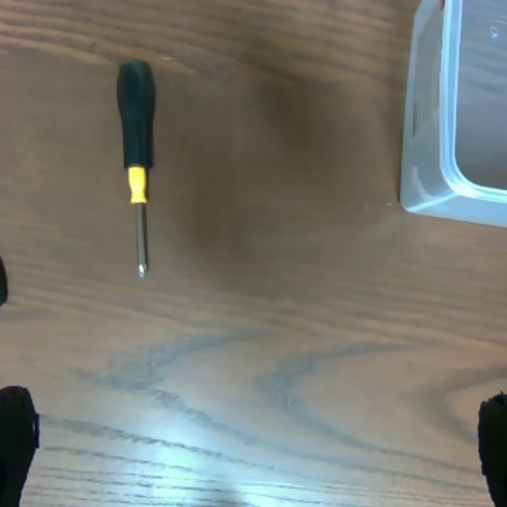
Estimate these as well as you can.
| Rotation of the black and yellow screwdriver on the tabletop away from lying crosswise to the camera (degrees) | 89 |
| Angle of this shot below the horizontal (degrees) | 82 |
